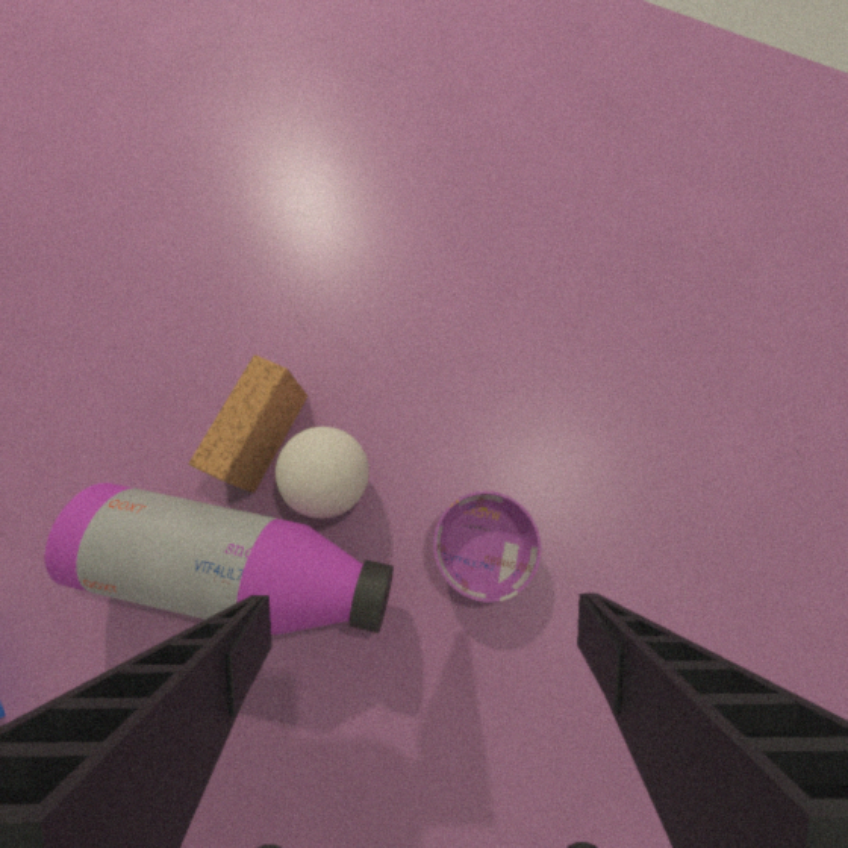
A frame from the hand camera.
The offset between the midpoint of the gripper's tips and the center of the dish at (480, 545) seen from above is 38mm.
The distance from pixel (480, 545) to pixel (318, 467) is 93mm.
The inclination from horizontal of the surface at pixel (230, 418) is 0 degrees.
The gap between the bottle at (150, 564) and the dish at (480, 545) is 20mm.
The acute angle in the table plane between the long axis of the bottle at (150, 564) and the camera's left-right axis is 12 degrees.
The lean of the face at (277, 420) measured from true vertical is 0 degrees.
